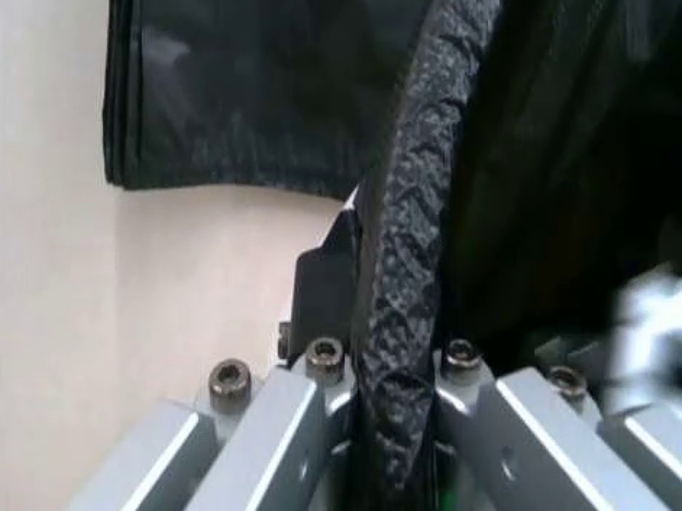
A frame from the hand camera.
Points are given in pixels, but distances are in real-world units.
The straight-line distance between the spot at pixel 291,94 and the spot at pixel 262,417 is 0.376 meters.
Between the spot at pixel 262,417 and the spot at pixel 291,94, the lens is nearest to the spot at pixel 262,417.
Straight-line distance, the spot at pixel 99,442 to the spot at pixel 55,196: 0.198 meters.
